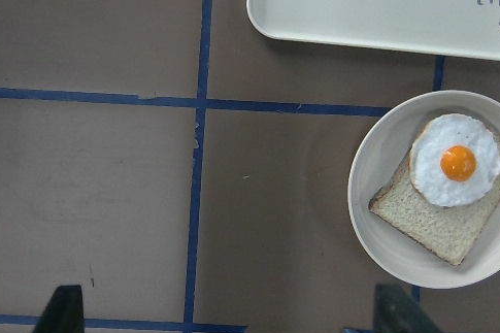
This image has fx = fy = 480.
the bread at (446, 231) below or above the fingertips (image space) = above
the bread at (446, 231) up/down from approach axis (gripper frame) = down: 85 millimeters
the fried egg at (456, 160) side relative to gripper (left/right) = right
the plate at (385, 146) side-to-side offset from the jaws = right: 186 millimeters
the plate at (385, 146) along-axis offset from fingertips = 330 millimeters
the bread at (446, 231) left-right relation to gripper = right
